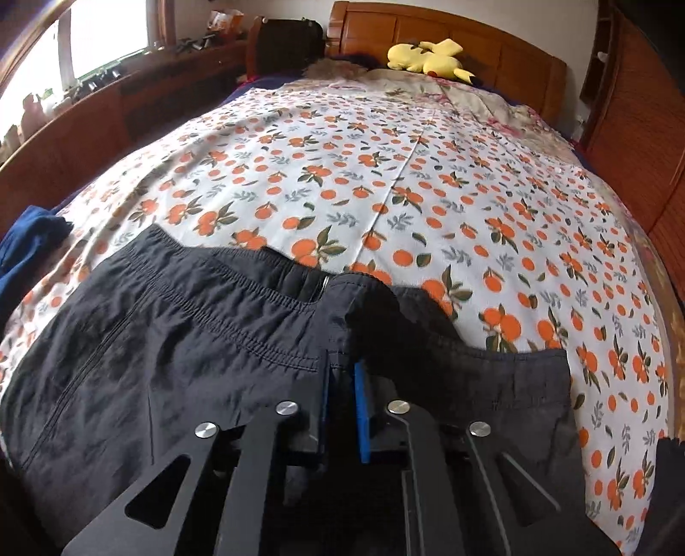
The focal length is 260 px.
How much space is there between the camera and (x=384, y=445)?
0.214 ft

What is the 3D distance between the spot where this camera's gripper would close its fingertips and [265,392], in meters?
0.054

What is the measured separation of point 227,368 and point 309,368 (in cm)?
5.5

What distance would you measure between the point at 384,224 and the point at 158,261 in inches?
9.94

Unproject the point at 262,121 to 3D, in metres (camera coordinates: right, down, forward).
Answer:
(-0.183, -0.384, 0.486)

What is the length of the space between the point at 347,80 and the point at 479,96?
630 mm

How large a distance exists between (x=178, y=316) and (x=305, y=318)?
10.1 centimetres

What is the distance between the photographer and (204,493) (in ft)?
0.141

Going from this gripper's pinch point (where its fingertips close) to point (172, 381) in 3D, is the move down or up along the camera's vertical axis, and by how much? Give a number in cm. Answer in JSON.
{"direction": "down", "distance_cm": 2.6}

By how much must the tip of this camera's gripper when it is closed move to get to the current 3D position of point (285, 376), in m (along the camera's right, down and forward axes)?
(-0.036, 0.015, 0.020)

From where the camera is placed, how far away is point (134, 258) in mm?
211

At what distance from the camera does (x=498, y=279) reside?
10.27 inches

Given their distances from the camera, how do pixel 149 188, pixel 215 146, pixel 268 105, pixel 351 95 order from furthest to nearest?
pixel 351 95 > pixel 268 105 > pixel 215 146 > pixel 149 188

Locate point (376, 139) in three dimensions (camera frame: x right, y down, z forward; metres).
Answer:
(0.068, -0.306, 0.468)

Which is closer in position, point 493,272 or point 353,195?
point 493,272

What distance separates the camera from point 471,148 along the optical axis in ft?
1.639

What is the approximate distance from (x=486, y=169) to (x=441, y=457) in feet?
1.813

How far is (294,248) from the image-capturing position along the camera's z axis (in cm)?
27.4

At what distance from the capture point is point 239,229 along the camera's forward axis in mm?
289

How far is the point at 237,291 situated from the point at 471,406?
192 mm

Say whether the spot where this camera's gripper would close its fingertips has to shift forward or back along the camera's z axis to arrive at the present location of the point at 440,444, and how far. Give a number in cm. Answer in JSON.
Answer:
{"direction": "back", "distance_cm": 7.0}

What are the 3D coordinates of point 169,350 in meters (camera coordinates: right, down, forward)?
(-0.125, 0.043, 0.157)

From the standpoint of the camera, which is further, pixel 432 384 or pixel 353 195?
pixel 353 195

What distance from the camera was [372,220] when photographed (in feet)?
1.002

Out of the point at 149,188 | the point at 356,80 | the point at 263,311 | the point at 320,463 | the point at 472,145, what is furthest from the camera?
the point at 356,80

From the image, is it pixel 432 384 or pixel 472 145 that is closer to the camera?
pixel 432 384

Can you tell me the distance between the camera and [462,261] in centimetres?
27.3
